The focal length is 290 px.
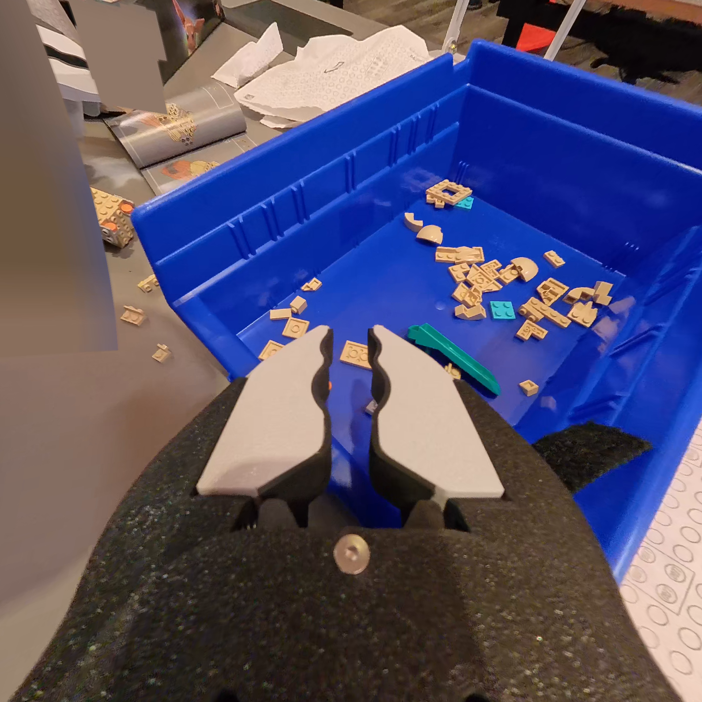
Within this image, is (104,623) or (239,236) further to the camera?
(239,236)

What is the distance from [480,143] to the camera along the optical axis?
0.856ft

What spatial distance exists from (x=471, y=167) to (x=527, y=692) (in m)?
0.337

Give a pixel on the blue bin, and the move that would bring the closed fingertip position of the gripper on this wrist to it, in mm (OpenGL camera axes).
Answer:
(380, 159), offset (22, 134, -77)

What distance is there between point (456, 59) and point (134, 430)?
60.6 centimetres

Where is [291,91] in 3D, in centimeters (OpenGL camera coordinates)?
(-7.1, 31.0, -35.2)

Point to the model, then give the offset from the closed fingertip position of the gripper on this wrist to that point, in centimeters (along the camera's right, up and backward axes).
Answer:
[114,220], offset (-19.5, 9.8, -9.8)

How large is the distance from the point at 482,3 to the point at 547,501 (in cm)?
474.1

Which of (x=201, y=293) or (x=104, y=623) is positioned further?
(x=201, y=293)

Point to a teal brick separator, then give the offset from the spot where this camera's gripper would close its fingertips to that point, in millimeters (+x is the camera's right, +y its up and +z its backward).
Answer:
(456,359), offset (70, -15, -51)

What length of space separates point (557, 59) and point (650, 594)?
3639 mm

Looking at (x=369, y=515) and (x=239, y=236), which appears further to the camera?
(x=239, y=236)

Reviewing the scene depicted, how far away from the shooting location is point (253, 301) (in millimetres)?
212

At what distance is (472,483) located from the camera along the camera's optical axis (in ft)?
0.214

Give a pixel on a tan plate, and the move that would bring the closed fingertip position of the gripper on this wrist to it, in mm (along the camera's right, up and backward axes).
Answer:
(355, 355), offset (3, -13, -64)

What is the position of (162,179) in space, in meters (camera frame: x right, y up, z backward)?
(-0.197, 0.178, -0.306)

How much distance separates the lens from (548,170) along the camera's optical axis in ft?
0.780

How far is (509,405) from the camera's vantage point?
19.2 cm

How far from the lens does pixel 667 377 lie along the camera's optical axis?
108 millimetres

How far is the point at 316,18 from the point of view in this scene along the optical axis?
0.527 m

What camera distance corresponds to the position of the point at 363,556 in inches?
2.00
